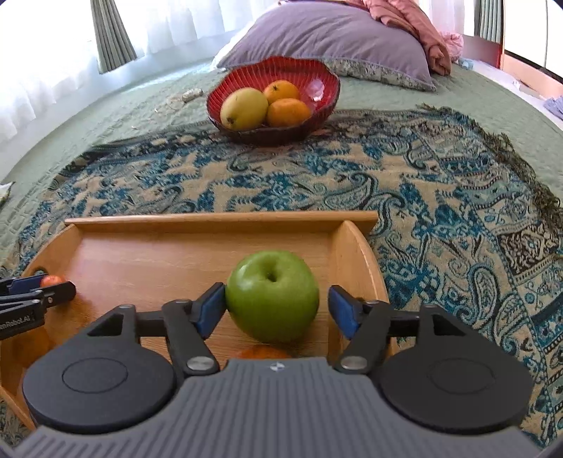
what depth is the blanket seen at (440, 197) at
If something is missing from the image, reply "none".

24.1 centimetres

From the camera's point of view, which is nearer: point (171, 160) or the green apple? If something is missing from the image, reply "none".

The green apple

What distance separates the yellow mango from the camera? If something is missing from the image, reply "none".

34.9 centimetres

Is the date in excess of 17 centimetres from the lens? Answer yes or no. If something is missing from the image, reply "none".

none

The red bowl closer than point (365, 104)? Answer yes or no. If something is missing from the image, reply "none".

Yes

